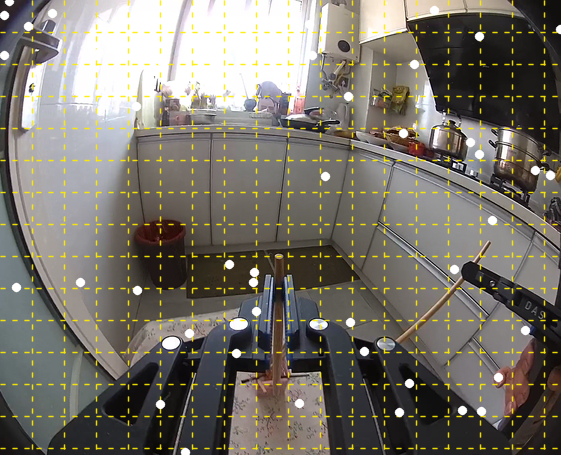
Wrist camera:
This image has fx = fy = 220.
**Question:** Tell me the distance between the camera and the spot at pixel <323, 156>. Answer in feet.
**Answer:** 4.0 feet

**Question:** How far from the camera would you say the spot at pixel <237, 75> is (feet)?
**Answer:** 4.5 feet

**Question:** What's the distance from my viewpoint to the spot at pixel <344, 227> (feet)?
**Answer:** 4.5 feet

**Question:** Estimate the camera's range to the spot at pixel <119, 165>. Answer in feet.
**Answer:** 2.3 feet

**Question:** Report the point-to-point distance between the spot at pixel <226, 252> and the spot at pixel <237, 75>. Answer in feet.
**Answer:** 4.5 feet

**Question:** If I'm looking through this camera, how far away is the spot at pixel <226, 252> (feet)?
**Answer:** 4.4 feet

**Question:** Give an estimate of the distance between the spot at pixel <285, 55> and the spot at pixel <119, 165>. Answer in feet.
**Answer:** 5.1 feet

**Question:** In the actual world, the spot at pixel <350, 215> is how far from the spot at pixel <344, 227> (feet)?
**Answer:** 0.4 feet

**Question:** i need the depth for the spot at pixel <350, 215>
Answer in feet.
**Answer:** 4.2 feet

